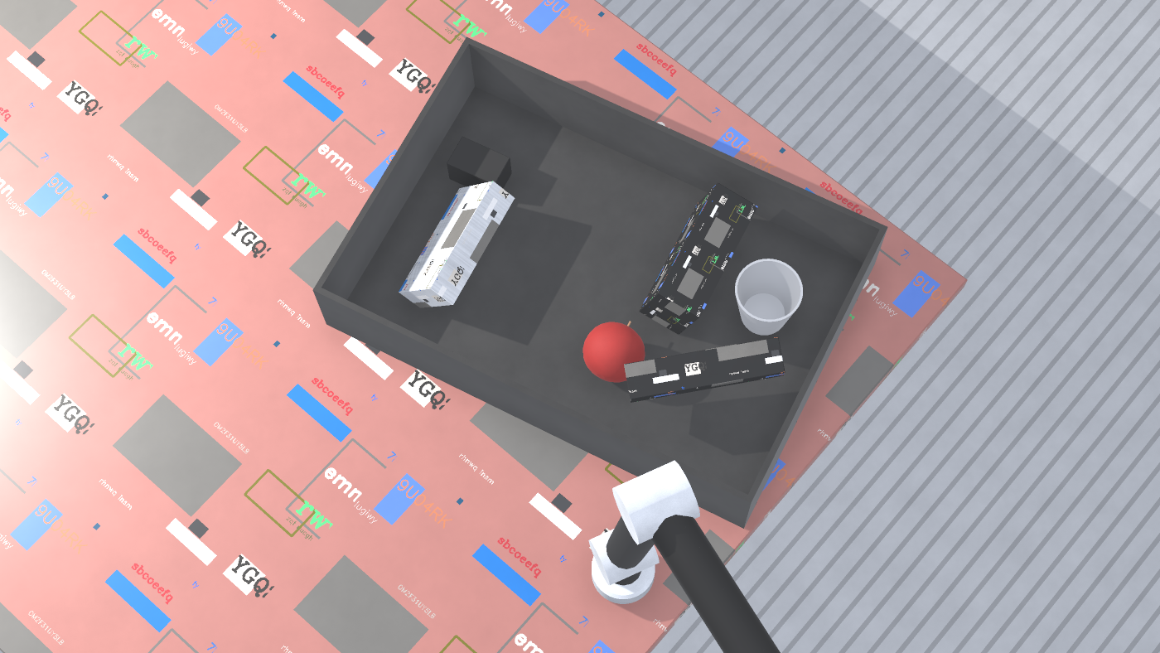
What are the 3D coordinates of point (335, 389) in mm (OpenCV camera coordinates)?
(-313, 81, 2347)

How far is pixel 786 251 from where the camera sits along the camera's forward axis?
2.403 meters

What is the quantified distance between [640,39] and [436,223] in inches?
15.32

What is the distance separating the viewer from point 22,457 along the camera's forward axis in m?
2.320

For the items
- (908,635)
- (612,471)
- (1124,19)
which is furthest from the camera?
(1124,19)

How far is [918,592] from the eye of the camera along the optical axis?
288.3 cm

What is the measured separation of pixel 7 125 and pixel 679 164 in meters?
0.917

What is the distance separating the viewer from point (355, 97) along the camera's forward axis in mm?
2496

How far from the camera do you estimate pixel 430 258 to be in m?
2.347

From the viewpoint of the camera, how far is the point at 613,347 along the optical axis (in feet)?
7.468

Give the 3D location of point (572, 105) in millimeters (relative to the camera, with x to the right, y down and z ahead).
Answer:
(-10, -290, 2400)

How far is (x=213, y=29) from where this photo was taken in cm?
253.6

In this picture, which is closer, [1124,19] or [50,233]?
[50,233]

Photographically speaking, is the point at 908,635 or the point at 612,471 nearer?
the point at 612,471

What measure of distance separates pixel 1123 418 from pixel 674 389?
107.1 centimetres

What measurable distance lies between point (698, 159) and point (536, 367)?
0.340 meters

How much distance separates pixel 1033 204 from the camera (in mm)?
3117

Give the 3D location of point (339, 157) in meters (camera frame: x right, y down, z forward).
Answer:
(-0.324, -0.228, 2.464)

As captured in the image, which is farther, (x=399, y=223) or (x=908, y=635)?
(x=908, y=635)

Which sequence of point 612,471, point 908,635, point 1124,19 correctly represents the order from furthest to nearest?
point 1124,19
point 908,635
point 612,471

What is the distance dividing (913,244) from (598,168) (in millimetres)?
429

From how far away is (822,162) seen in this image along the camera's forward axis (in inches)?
124.02

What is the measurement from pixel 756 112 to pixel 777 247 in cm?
82.7
